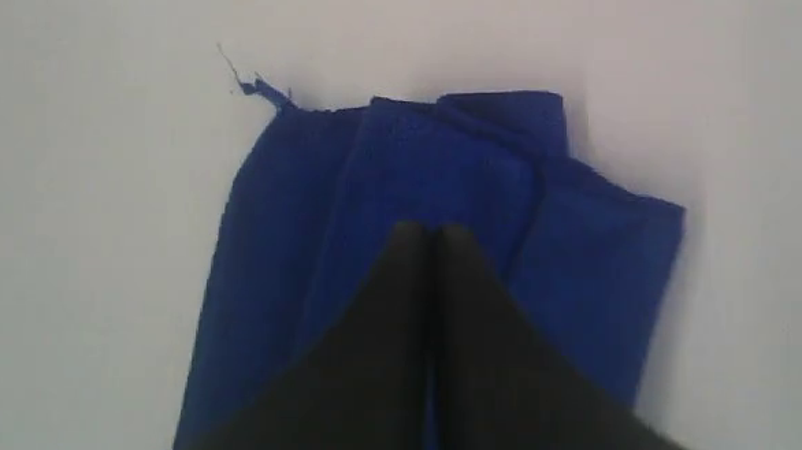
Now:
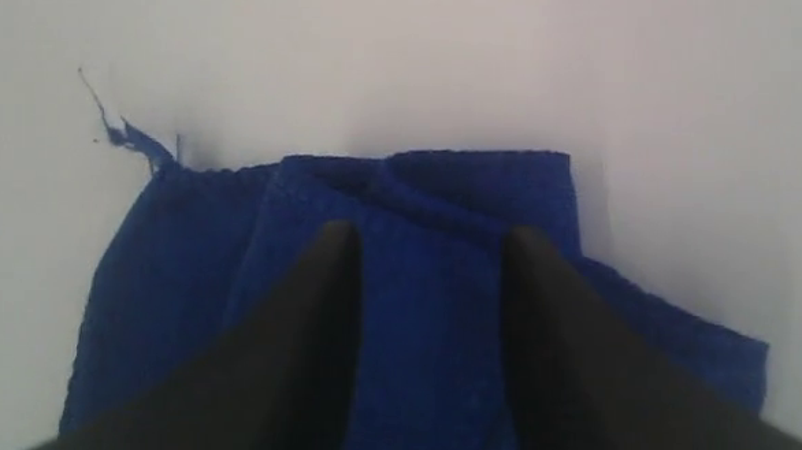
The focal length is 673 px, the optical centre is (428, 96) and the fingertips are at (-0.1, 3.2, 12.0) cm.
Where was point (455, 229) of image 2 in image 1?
[486, 134]
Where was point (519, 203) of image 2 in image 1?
[527, 120]
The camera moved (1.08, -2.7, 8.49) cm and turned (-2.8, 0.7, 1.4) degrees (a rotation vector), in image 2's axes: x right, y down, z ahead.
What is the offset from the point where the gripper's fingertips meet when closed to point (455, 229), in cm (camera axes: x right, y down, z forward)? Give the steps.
Match in image 1: (486, 134)
Lens distortion: small
Corrected for the turn = (486, 134) rotated by (2.8, -0.7, -1.4) degrees = (478, 100)
Disparity in y = 100 - 229 = -129 px
Pixels from centre = 100 - 96 = 4 px
Depth = (focal length × move down - pixels from centre × move ahead) / disparity = (673 × (-2.7) - 4 × 8.49) / (-129) = (-1817.1 - 33.96) / (-129) = -1851.06 / (-129) = 14.3 cm
Right of the camera = (x - centre x) × depth / focal length = (455 - 428) × 14.3 / 673 = 0.6 cm
Down from the camera = (y - centre y) × depth / focal length = (229 - 96) × 14.3 / 673 = 2.8 cm
Offset = (right, down, depth) - fingertips = (0.6, 2.8, 14.3) - (-0.1, 3.2, 12.0) = (0.7, -0.4, 2.3) cm
Between the fingers? no
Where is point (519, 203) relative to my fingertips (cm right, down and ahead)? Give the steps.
Match in image 1: (527, 120)
Lens distortion: small
Corrected for the turn = (527, 120) rotated by (2.8, -0.7, -1.4) degrees = (519, 85)
Disparity in y = 85 - 203 = -118 px
Pixels from centre = 85 - 96 = -11 px
Depth = (focal length × move down - pixels from centre × move ahead) / disparity = (673 × (-2.7) - (-11) × 8.49) / (-118) = (-1817.1 - (-93.39)) / (-118) = -1723.71 / (-118) = 14.6 cm
Right of the camera = (x - centre x) × depth / focal length = (519 - 428) × 14.6 / 673 = 2.0 cm
Down from the camera = (y - centre y) × depth / focal length = (203 - 96) × 14.6 / 673 = 2.3 cm
Offset = (right, down, depth) - fingertips = (2.0, 2.3, 14.6) - (-0.1, 3.2, 12.0) = (2.1, -0.9, 2.6) cm
Between the fingers? no
